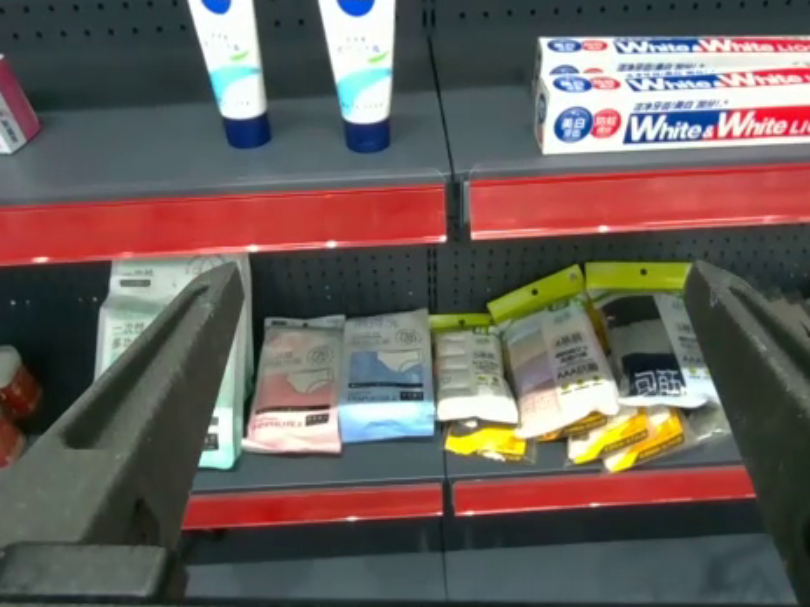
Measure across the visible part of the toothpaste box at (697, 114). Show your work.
True span ≈ 4.7 cm
Edge pixels: (696, 75), (699, 145)
Span in the image = √((699 - 696)² + (145 - 75)²) = 70 px
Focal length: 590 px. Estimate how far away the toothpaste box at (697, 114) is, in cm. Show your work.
Depth = focal length × true span / span in the image = 590 × 4.7 / 70 = 39.6 cm
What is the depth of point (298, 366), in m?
0.781
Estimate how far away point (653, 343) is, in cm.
70.4
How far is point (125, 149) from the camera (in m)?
0.445
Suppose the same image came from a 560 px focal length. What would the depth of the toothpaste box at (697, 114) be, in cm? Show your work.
Depth = focal length × true span / span in the image = 560 × 4.7 / 70 = 37.6 cm
